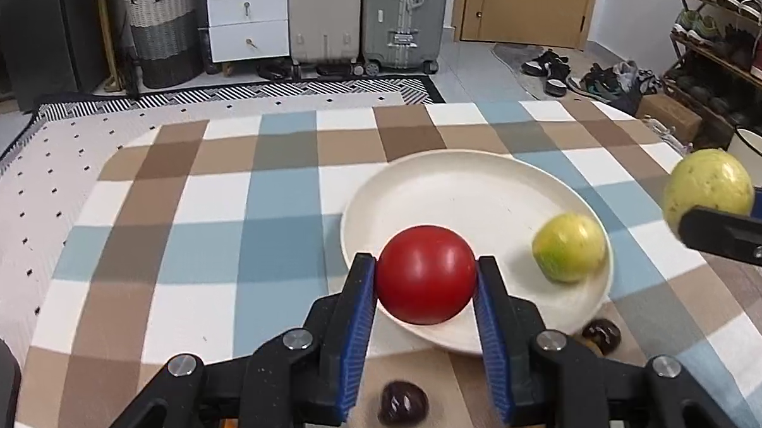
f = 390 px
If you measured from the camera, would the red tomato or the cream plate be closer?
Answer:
red tomato
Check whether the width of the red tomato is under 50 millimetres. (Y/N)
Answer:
Y
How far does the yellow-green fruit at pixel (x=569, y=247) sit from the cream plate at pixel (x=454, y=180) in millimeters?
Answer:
141
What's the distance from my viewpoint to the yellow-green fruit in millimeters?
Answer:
265
